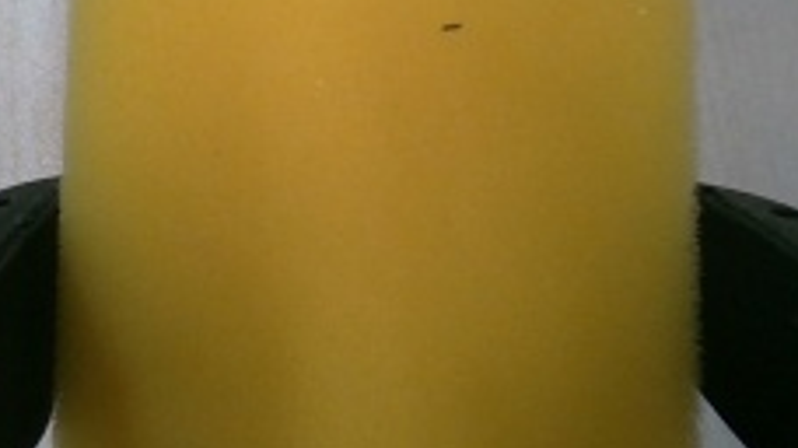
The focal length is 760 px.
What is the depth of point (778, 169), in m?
0.115
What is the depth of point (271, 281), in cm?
7.1
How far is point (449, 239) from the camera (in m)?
0.071
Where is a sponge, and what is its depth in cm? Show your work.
Pixel: (376, 197)
Edge pixels: (64, 187), (691, 187)
Size in pixels = 691 − 64 = 627 px
Physical size ≈ 6.0 cm
Distance from the camera = focal length × physical size / size in pixels = 760 × 6.0 / 627 = 7.3 cm
